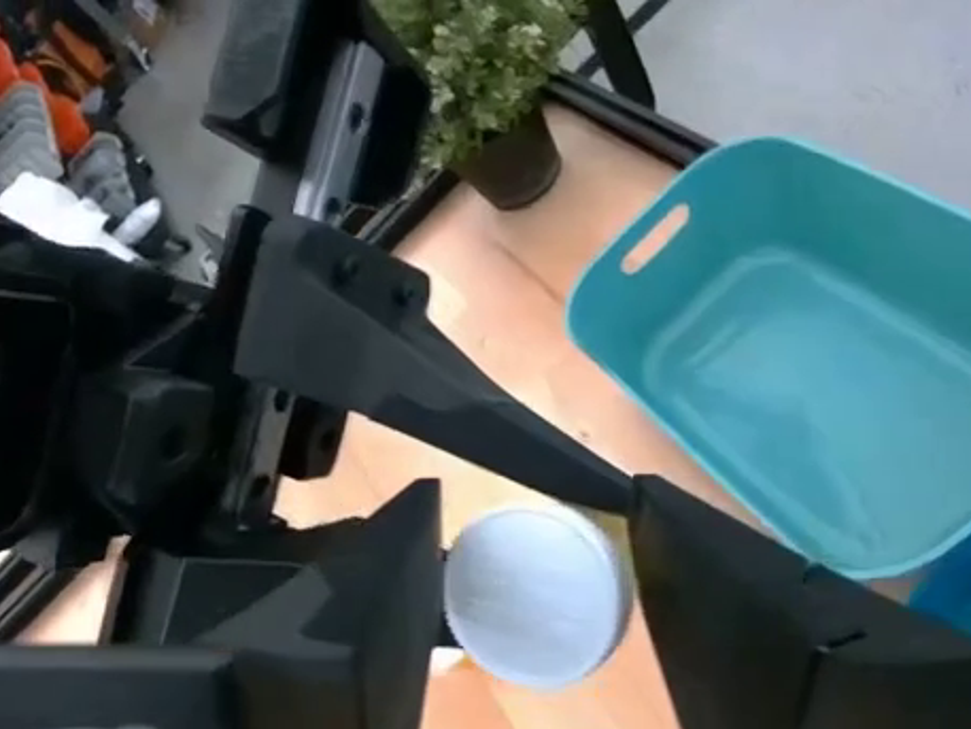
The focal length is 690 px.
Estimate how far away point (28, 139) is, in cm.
232.3
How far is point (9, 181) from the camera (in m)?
2.147
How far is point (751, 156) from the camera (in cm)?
34.4
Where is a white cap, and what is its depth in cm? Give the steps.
Position in the image: (536, 581)
Edges: (538, 509), (538, 687)
Apparent size = 687 - 509 = 178 px
True size ≈ 2.4 cm
Distance = focal length · true size / apparent size = 690 · 2.4 / 178 = 9.3 cm
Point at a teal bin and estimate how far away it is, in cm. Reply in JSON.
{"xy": [876, 358], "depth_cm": 33.9}
